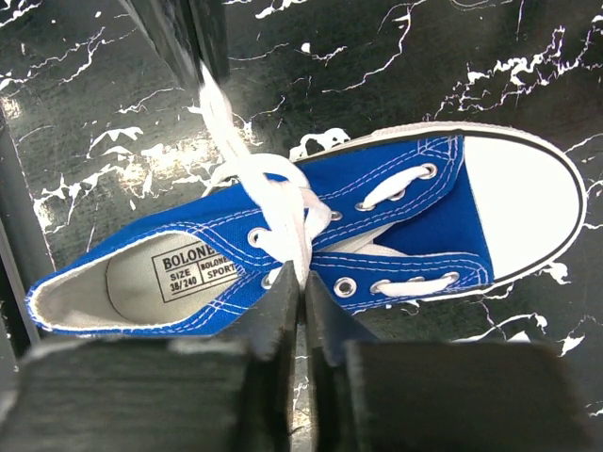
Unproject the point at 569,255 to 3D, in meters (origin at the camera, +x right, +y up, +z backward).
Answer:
(0.148, -0.014, -0.204)

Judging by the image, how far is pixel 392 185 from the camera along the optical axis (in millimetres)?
172

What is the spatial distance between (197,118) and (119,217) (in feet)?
0.260

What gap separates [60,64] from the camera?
23.1 centimetres

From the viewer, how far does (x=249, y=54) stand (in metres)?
0.219

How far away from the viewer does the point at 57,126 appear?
23.2 centimetres

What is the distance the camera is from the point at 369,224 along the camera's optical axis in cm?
16.3

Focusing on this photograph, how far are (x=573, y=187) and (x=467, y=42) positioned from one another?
100 millimetres

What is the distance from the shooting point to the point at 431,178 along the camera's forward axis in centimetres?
17.0

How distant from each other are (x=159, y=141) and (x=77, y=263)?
96mm

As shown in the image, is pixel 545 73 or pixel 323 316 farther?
pixel 545 73

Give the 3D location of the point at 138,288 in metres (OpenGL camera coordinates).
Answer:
(-0.092, -0.033, -0.204)

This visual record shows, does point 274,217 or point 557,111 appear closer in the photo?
point 274,217

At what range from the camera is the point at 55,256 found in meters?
0.234

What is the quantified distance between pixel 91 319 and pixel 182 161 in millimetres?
105

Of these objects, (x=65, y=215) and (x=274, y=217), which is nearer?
(x=274, y=217)

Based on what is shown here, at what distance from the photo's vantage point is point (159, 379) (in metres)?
0.032
